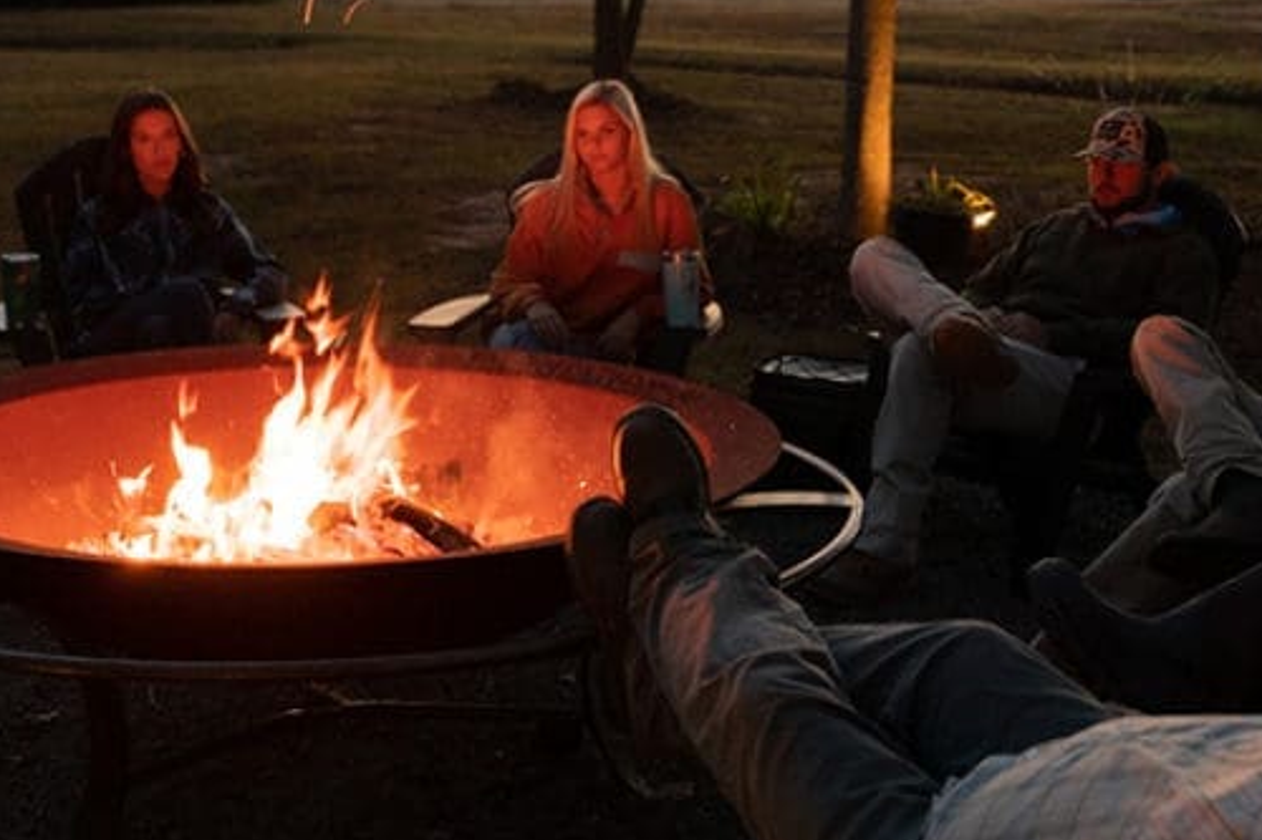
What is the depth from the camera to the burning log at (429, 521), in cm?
340.4
